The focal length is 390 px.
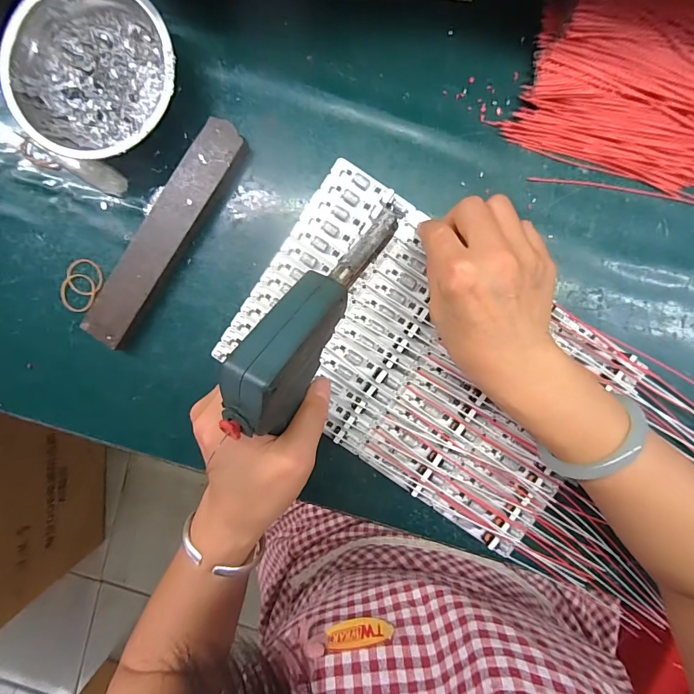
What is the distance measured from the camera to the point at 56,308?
33.7 centimetres

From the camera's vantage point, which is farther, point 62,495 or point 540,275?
point 62,495

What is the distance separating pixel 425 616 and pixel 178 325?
285 mm

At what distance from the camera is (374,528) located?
415mm

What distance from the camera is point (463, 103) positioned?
0.302 metres

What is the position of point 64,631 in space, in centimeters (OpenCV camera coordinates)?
(-93.0, 93.7, 127.2)

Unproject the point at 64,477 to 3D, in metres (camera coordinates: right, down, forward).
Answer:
(-0.699, 0.323, 0.957)

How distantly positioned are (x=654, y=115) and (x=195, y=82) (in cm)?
35.2

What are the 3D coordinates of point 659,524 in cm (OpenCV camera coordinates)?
(19.8, 11.2, 24.5)

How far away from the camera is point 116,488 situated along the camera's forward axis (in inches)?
44.55

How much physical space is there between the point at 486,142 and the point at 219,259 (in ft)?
0.769

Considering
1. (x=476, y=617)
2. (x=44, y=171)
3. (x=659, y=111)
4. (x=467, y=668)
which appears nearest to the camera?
(x=467, y=668)

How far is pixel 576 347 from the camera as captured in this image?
30.8cm

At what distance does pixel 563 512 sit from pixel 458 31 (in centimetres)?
39.3

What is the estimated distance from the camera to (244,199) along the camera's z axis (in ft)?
1.050

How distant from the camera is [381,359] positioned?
0.319 meters

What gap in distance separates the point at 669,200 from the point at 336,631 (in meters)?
0.392

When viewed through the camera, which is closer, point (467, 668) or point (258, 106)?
point (467, 668)

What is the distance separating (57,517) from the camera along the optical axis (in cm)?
95.5

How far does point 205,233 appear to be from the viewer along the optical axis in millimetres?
325

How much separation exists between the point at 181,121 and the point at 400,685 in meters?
0.419

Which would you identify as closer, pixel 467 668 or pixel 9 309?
pixel 467 668

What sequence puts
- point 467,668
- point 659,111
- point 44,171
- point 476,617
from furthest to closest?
point 44,171 > point 659,111 > point 476,617 > point 467,668
